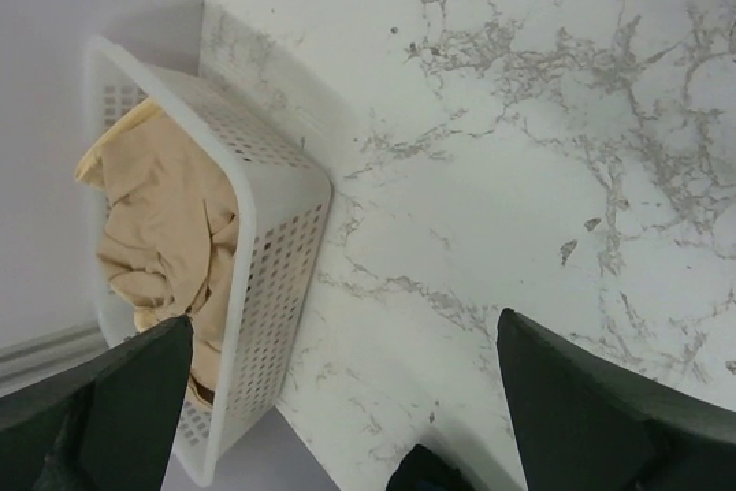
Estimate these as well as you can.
<question>How far is the white basket near [283, 192] beyond where the jaws currently end, along the gripper axis? No need to be exact. Reply in plain English.</question>
<answer>About 18 cm.</answer>
<question>How far is the fingertip position from the fabric near [168, 242]? No need to be exact. Reply in plain English.</question>
<answer>It's 39 cm.</answer>
<question>Left/right offset of the white basket near [283, 192] with respect to the end effector? No need to be exact. Reply in plain English.</question>
<answer>Around 4 cm left.</answer>
